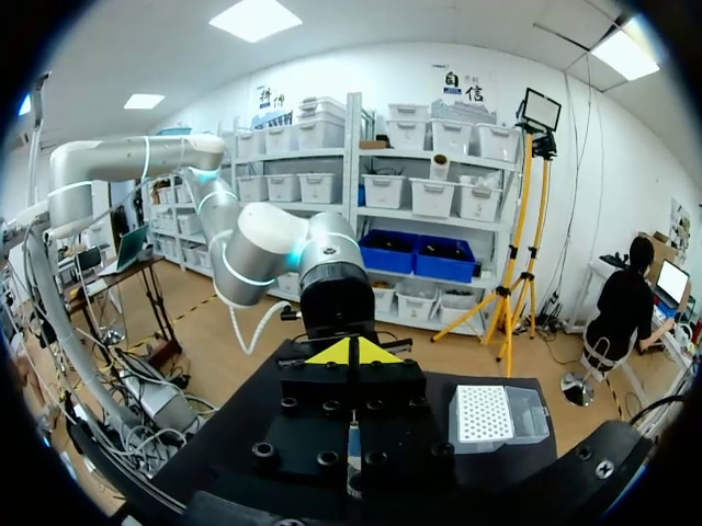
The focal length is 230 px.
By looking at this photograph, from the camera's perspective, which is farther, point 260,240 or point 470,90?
point 470,90

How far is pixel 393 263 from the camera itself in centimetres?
158.2

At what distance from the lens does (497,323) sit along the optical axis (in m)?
1.741

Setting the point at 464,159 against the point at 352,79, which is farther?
the point at 352,79

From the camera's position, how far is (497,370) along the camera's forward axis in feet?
4.268

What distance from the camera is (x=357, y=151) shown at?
146.8 centimetres

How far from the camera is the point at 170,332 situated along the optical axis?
1232 mm

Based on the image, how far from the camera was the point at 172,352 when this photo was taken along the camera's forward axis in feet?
4.020

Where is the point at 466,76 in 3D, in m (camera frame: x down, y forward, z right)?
(-1.604, 1.416, 0.990)

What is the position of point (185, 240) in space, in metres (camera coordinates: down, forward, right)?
(-0.224, 2.713, -2.473)

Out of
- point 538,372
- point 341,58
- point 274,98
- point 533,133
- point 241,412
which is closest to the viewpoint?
point 241,412

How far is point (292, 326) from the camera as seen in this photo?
1.815 m

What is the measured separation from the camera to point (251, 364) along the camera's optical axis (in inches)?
53.13

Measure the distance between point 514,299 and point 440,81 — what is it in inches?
83.20

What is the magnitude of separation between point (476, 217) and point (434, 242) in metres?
0.589

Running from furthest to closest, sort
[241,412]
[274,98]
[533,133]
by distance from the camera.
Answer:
1. [274,98]
2. [533,133]
3. [241,412]

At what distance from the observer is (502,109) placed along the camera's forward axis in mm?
1412

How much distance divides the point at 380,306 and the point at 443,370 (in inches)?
28.37

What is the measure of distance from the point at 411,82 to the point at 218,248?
2.123 m

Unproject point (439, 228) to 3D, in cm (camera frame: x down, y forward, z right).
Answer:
(-24.5, 196.3, 74.5)

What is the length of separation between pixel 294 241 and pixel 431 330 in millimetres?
1776

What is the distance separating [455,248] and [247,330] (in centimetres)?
186.4

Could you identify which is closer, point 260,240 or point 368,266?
point 260,240
